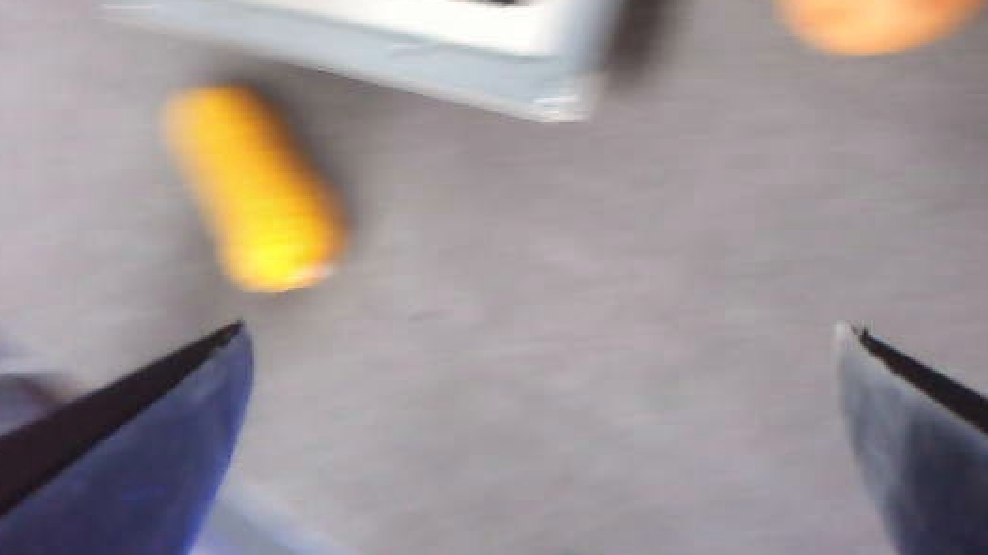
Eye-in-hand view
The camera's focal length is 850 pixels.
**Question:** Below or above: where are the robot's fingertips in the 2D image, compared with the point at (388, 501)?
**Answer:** above

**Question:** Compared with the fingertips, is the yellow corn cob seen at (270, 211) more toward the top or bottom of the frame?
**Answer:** top

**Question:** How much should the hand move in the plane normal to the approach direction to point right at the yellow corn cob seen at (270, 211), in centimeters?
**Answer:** left: 13.7, down: 8.8

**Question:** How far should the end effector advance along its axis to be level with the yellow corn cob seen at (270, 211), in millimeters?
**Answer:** 258

